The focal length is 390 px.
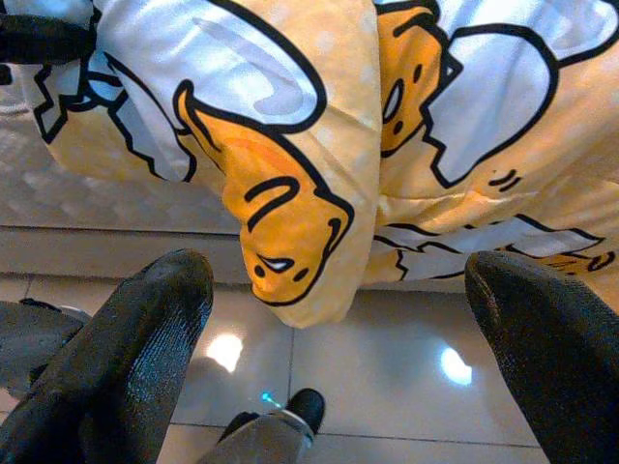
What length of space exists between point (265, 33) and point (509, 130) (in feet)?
0.626

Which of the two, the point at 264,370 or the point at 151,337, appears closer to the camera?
the point at 151,337

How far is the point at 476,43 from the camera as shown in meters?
0.261

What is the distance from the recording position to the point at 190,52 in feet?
0.764

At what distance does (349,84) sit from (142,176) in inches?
8.52

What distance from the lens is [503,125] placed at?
290mm

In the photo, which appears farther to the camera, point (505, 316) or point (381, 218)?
point (381, 218)

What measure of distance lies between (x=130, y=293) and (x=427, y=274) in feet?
1.560

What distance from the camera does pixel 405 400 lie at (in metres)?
0.699

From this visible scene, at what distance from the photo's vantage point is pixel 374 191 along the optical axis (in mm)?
275

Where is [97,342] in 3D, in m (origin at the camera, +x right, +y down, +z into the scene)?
(-0.034, 0.019, 0.064)

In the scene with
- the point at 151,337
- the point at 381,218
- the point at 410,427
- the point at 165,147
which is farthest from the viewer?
the point at 410,427

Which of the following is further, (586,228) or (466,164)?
(586,228)

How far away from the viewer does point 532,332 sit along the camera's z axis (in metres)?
0.077

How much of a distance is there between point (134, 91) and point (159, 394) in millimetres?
247

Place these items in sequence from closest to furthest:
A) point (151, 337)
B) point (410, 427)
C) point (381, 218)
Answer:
1. point (151, 337)
2. point (381, 218)
3. point (410, 427)

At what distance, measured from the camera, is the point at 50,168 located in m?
0.412

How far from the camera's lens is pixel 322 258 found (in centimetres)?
28.6

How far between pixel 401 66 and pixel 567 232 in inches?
10.34

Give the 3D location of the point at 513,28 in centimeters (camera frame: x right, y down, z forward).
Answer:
(13.3, -12.9, 25.6)

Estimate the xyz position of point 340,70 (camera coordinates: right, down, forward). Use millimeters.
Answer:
(18, -89, 223)

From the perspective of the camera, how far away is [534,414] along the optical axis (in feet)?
0.257

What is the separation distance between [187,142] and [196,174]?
44 millimetres
